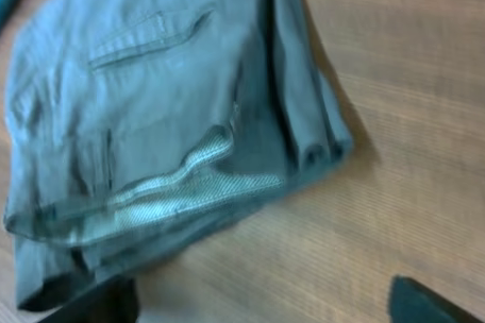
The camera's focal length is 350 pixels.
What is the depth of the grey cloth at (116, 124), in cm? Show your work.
Actual size ≈ 23.4 cm
Edges: (10, 160), (312, 58)
Size in pixels = √((312 − 10)² + (160 − 58)²) = 319 px
Distance from the camera = focal length × actual size ÷ size in pixels = 350 × 23.4 ÷ 319 = 25.7 cm
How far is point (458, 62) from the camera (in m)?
0.208
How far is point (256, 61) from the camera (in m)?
0.240
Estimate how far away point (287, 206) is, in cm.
22.6
